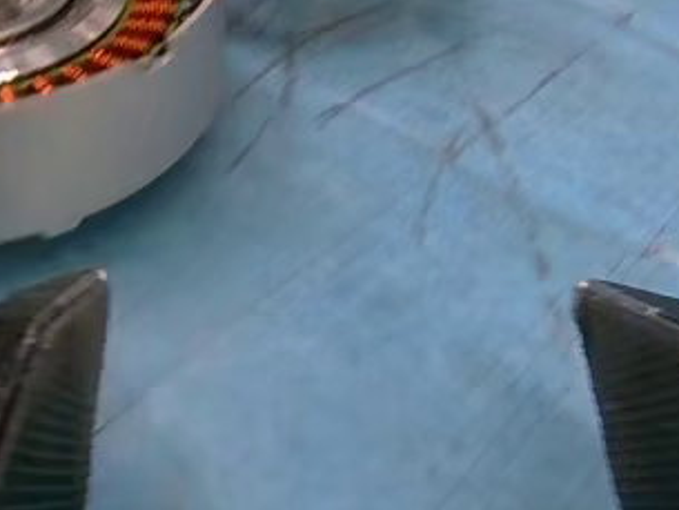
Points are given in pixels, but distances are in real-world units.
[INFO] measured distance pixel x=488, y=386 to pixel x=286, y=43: 3.6 in
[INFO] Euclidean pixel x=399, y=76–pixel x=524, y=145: 1.2 in
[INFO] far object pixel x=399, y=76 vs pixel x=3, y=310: pixel x=399, y=76
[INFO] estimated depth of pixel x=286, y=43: 7.3 in
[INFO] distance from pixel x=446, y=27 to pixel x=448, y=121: 1.3 in
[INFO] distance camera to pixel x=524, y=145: 6.6 in
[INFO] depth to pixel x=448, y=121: 6.7 in
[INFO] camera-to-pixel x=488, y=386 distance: 5.0 in
